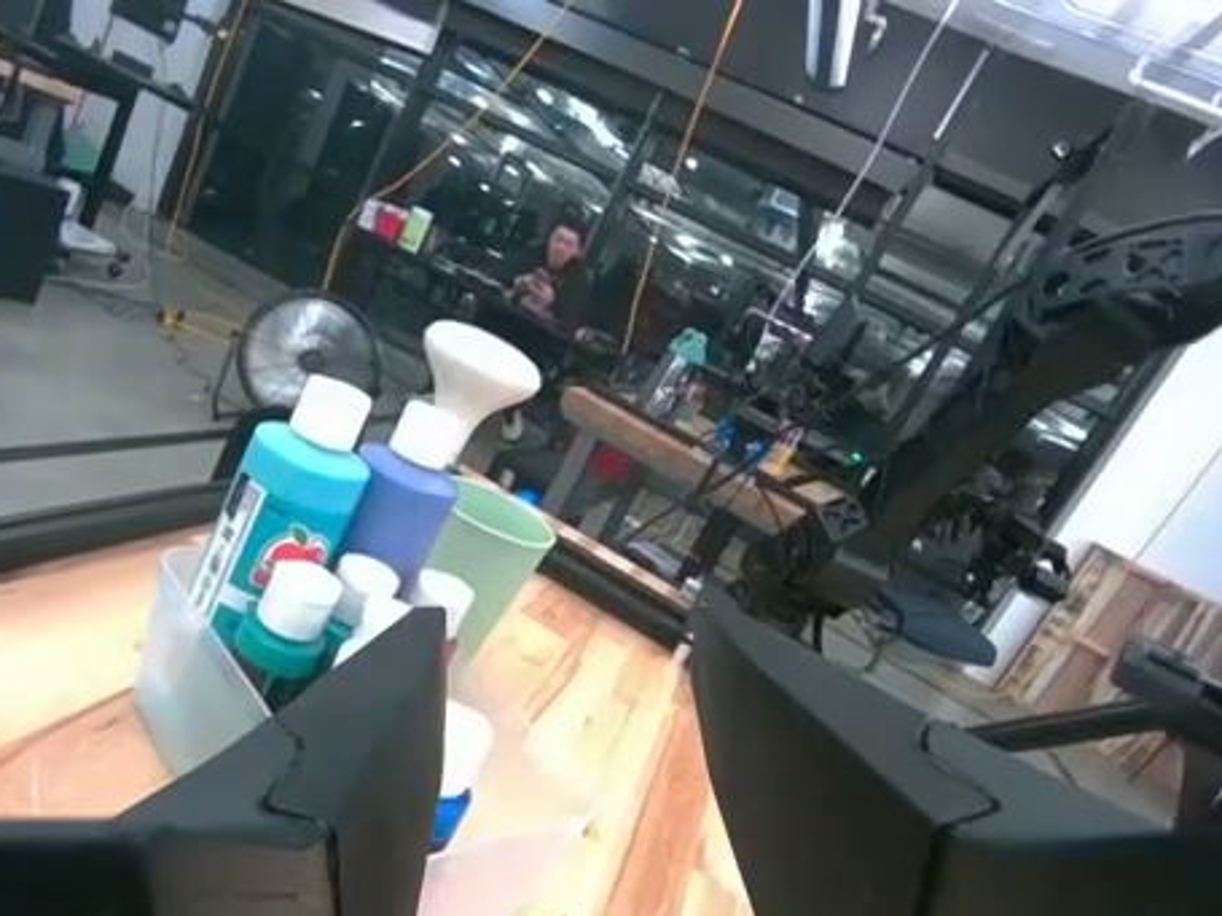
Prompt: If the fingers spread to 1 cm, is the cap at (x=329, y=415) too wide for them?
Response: Yes.

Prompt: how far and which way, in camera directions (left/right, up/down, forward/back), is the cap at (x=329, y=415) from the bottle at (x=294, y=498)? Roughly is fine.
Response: 1 cm to the right, 3 cm up and 1 cm forward.

